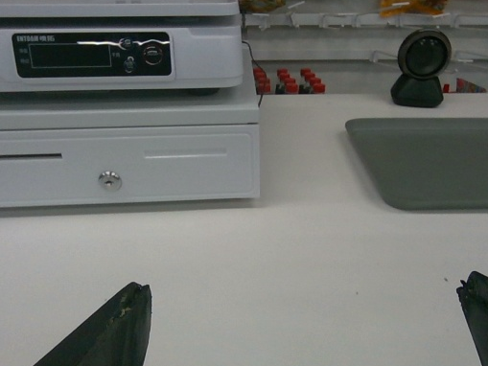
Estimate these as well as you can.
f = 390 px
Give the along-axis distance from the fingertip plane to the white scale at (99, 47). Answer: 27.6 cm
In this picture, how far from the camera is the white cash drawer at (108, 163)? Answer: 37.4 cm
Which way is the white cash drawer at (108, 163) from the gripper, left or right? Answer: left
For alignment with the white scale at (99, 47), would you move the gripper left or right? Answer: left
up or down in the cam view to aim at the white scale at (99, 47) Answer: up
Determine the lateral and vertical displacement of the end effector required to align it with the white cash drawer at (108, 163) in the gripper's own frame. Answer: left 16.0 cm and down 8.7 cm
